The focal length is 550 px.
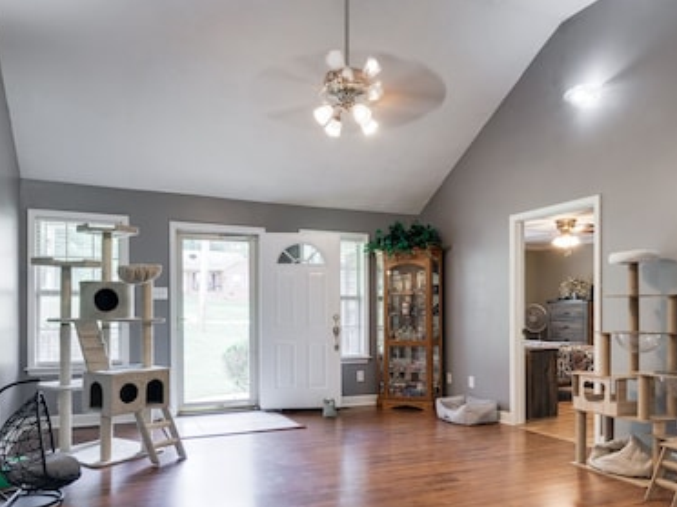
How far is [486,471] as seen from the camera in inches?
149

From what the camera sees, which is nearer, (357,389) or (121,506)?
(121,506)

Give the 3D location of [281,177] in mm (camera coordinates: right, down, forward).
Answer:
(-617, -803, 6021)

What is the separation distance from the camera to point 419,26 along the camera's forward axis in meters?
4.61

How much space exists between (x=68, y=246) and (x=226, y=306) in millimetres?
1745

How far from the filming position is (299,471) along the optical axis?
3.78 metres

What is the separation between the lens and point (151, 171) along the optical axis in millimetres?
5601

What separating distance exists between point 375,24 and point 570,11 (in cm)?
168

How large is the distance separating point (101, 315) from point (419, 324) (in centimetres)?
362

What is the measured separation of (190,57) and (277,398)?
11.6 feet

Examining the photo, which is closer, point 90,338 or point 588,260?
point 90,338

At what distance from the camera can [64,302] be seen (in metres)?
3.91

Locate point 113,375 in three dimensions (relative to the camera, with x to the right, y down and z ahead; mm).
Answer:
(-1543, 844, 3738)

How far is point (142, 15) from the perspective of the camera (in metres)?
4.18

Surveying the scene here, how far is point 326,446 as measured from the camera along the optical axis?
4523mm

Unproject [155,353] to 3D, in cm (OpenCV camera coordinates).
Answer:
(-188, 104, 561)

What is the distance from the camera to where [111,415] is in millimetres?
3731

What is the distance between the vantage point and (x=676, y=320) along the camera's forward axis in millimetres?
3589

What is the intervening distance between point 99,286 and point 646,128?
4.15 metres

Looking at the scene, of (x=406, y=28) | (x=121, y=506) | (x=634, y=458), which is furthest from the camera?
(x=406, y=28)

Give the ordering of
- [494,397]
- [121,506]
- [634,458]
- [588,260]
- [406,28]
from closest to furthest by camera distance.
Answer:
[121,506]
[634,458]
[406,28]
[494,397]
[588,260]

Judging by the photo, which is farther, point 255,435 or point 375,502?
point 255,435

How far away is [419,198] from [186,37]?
131 inches
